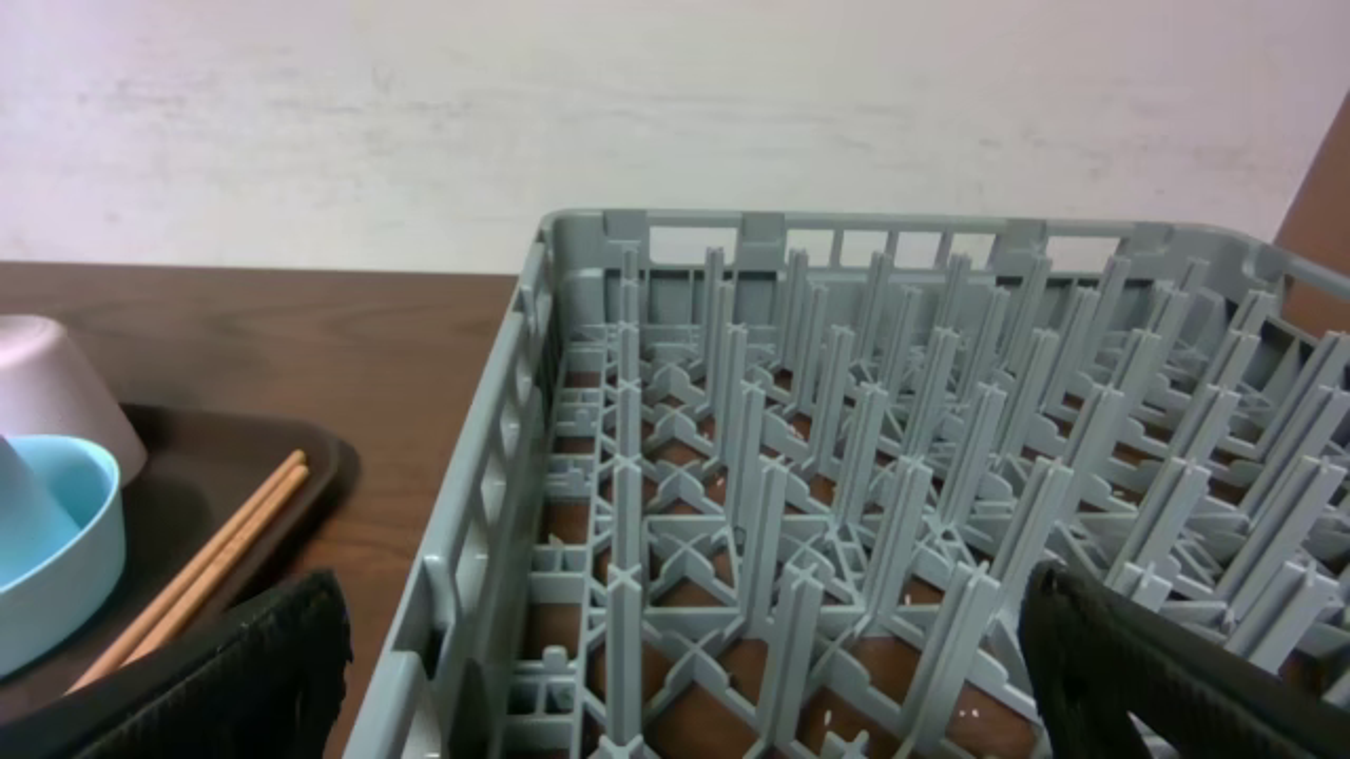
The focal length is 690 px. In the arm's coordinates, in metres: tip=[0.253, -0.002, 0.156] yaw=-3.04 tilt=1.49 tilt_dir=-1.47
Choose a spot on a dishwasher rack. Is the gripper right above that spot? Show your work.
Dishwasher rack: at (846, 485)
Where the gripper would land: below the picture
Gap right in the picture ≈ 0.084 m
Gap up in the picture ≈ 0.191 m
Picture right, in the arm's axes = (cos(yaw), sin(yaw)) = (cos(-3.04), sin(-3.04)) = (-0.995, -0.101)
Picture up, in the arm's axes = (-sin(yaw), cos(yaw)) = (0.101, -0.995)
Move = gap right × picture right + gap up × picture up = 0.084 × (-0.995, -0.101) + 0.191 × (0.101, -0.995) = (-0.064, -0.199) m
Goal = tip + move = (0.253, -0.002) + (-0.064, -0.199) = (0.189, -0.201) m
Length of the move = √((-0.064)² + (-0.199)²) = 0.209 m
Lined up (within 0.02 m)? 0.209 ≥ 0.02, so no
